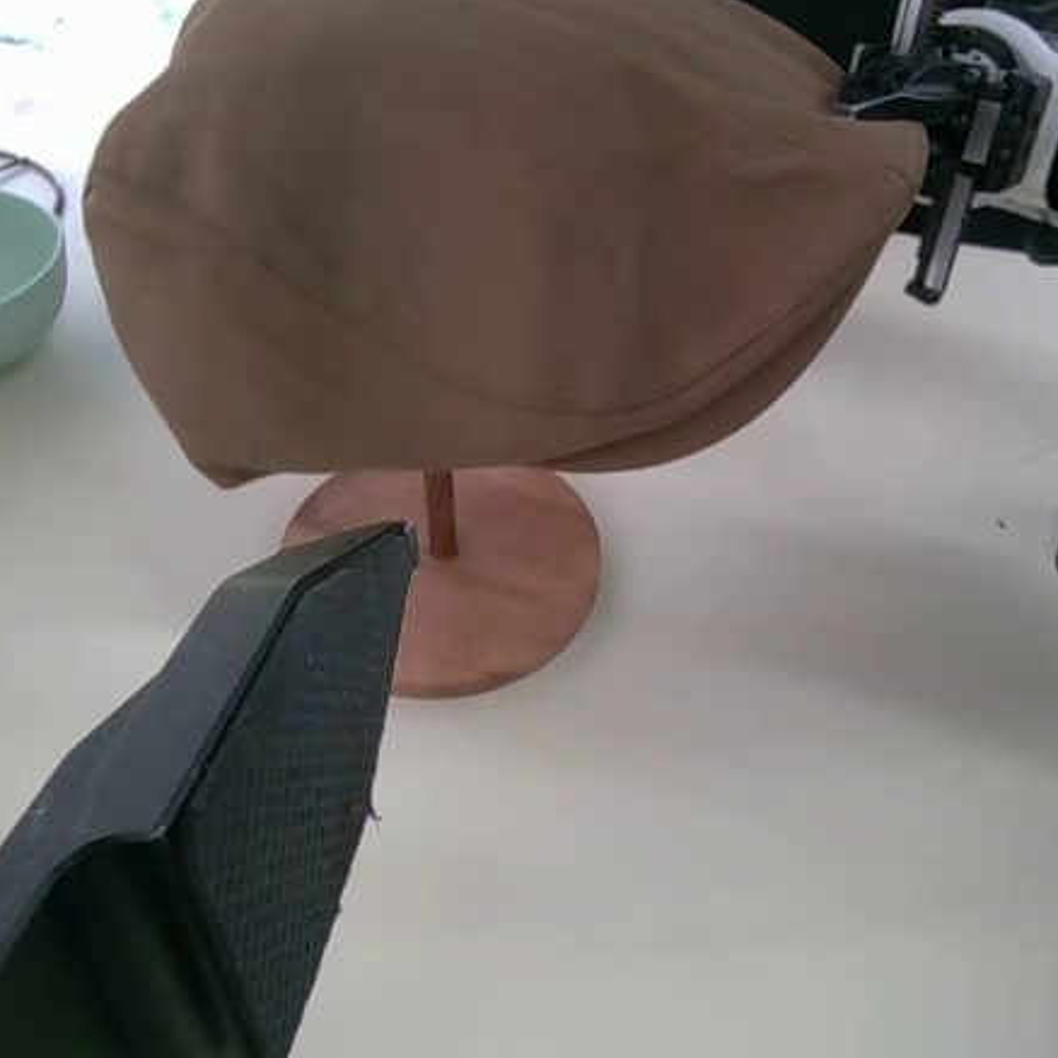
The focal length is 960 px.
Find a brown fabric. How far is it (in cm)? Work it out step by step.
Pixel: (455, 199)
Edge pixels: (85, 216), (918, 179)
Apparent size = sqrt((918 - 85)^2 + (216 - 179)^2) = 834 px
True size ≈ 19.9 cm
Distance from the camera = focal length * true size / apparent size = 960 * 19.9 / 834 = 22.9 cm
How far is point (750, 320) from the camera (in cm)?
22.8
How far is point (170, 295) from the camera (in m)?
0.222
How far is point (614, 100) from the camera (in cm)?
22.4
